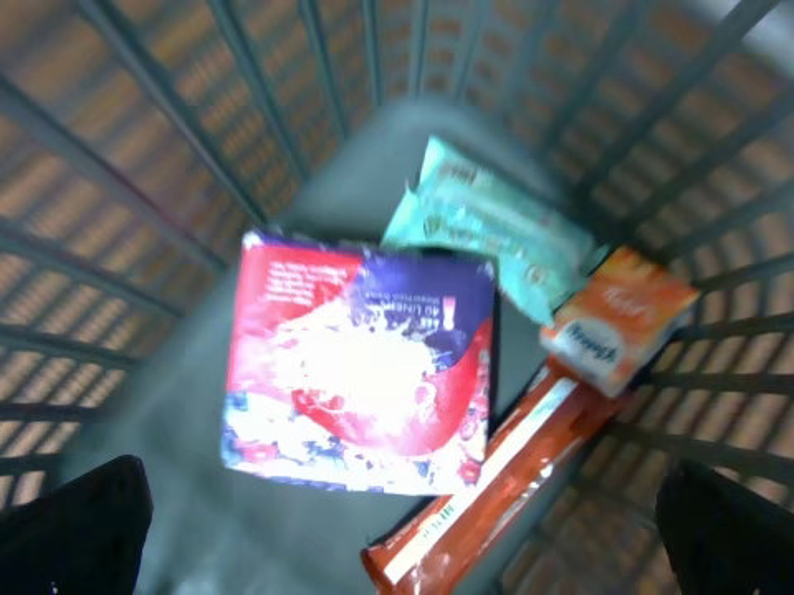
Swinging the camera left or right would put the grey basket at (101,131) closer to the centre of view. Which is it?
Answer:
left
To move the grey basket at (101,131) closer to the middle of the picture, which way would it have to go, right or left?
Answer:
right
